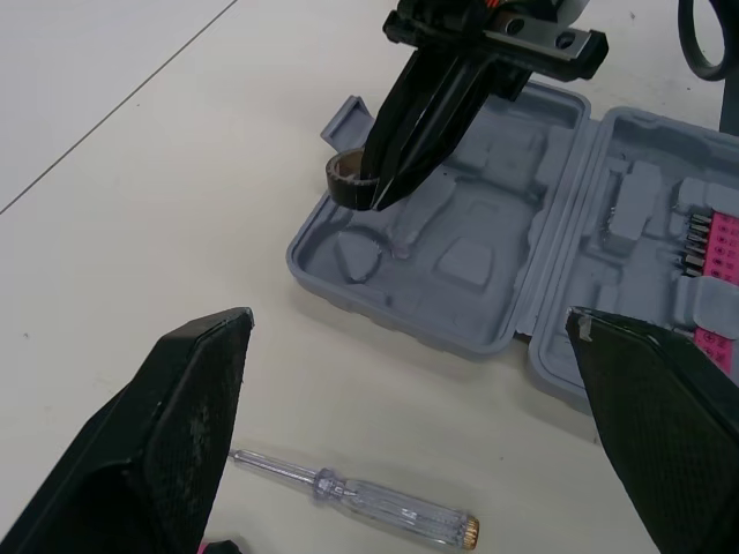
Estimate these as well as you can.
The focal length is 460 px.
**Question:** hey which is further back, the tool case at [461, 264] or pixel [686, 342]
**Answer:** the tool case at [461, 264]

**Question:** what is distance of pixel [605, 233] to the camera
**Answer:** 24 centimetres

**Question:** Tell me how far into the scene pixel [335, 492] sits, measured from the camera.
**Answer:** 19 centimetres

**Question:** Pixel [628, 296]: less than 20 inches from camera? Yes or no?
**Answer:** yes

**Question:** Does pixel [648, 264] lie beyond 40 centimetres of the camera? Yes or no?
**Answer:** no

